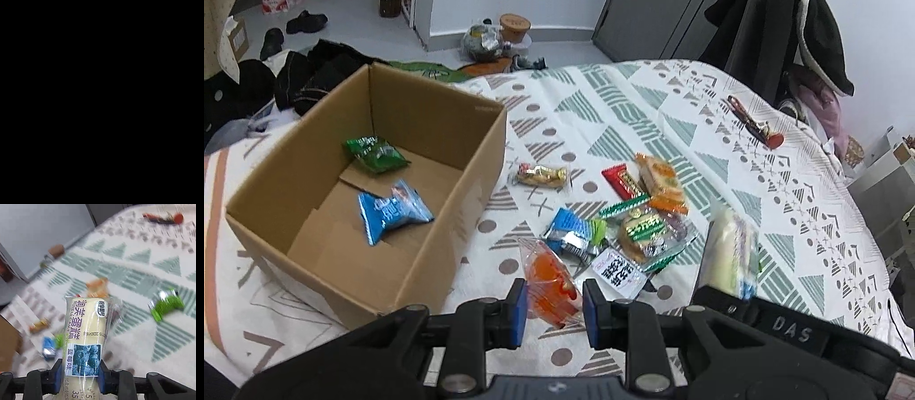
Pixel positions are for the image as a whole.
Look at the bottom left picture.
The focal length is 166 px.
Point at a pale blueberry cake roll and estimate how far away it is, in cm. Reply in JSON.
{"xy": [84, 341], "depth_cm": 13.3}
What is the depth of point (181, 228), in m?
0.367
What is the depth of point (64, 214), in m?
1.295
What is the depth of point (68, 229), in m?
1.397
